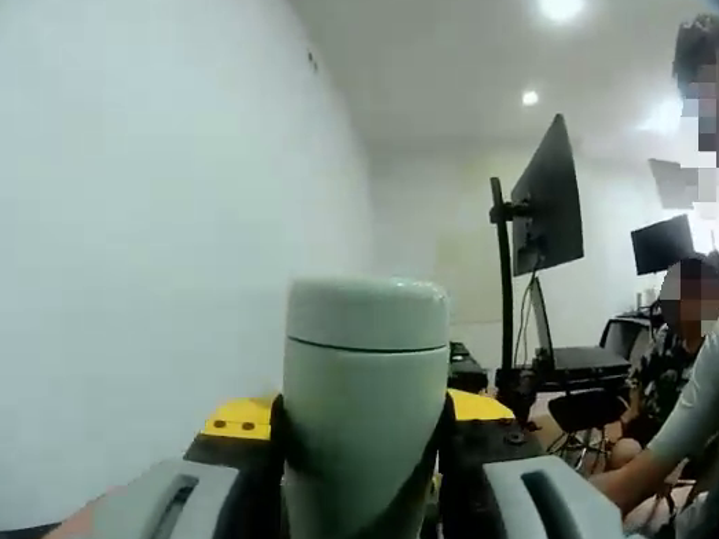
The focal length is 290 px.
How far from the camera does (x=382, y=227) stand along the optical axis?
251.4 centimetres

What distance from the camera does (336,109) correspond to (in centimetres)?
164.2

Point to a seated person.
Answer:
(678, 334)

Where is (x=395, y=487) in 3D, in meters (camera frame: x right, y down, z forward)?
(0.012, 0.073, 0.077)

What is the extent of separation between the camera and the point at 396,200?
2500 mm

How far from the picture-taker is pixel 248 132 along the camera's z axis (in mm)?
731

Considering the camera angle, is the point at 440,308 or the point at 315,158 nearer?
the point at 440,308

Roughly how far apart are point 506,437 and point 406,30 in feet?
5.799

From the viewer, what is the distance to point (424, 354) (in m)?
0.081

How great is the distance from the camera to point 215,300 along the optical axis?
58.9cm

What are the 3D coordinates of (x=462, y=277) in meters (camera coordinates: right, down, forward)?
(0.866, 0.065, 2.334)

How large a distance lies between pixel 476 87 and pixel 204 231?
195.8 cm

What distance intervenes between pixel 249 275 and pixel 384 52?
59.22 inches

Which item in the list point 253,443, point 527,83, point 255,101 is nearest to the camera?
point 253,443

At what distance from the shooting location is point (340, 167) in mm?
1644

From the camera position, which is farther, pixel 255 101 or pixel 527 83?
pixel 527 83

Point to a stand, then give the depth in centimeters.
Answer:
(506,279), 81.2 centimeters

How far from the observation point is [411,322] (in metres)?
0.079

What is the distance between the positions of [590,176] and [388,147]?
2.006 meters
